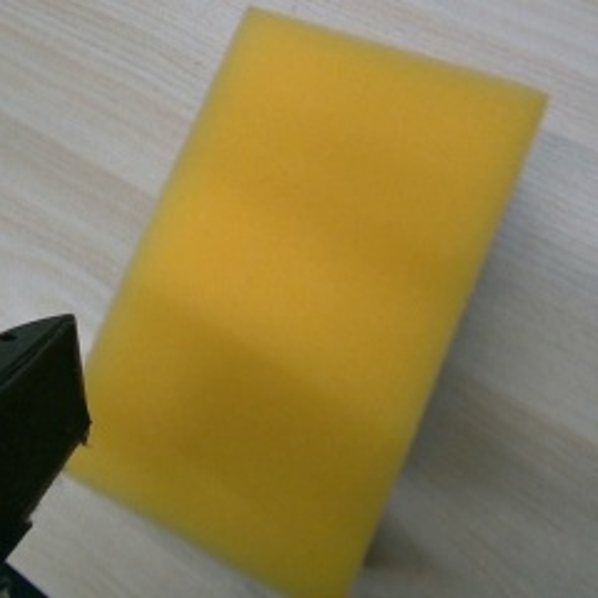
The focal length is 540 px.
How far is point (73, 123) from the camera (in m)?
0.167
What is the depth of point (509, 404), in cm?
13.2
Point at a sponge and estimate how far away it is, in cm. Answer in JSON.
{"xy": [312, 282], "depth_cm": 11.1}
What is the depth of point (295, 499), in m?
0.106
